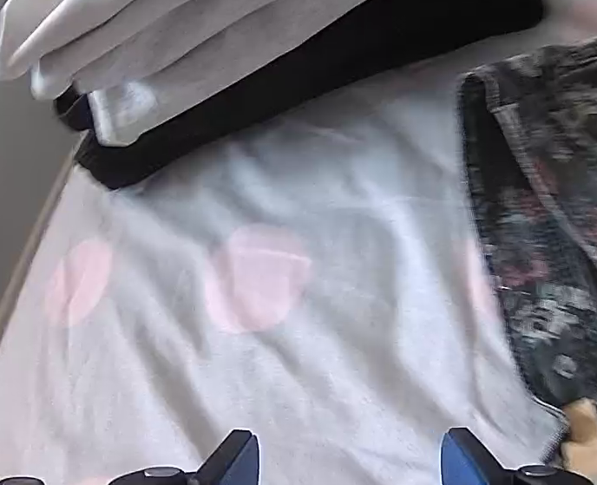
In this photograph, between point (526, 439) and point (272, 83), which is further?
point (272, 83)

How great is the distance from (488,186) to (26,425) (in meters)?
0.303

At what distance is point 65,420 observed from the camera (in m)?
0.352

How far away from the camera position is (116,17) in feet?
1.054

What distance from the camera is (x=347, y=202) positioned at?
34.8 cm

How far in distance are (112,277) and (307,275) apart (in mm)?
149

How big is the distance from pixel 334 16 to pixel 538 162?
5.46 inches

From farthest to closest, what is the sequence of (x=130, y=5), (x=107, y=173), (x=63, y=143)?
(x=63, y=143) > (x=107, y=173) > (x=130, y=5)

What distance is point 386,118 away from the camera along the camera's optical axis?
37.6cm

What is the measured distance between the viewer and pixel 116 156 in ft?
1.406

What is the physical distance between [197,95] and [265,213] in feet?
0.270

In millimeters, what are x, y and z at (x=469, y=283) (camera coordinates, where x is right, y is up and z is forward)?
(76, -18, 282)

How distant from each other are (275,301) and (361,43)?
16.5 centimetres

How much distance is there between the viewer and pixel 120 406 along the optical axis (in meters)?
0.337

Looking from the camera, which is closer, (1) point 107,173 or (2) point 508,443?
(2) point 508,443

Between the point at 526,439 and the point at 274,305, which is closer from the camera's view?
the point at 526,439

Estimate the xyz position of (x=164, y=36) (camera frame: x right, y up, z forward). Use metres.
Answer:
(-0.075, 0.115, 0.343)

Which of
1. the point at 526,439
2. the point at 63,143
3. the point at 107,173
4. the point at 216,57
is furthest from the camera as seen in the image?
the point at 63,143

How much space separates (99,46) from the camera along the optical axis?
333 mm

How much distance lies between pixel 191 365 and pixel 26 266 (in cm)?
112.3

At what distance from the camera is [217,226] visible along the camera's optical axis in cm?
38.9

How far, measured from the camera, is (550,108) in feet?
0.923

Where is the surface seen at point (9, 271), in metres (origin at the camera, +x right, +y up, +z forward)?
(-0.621, -0.054, 1.292)
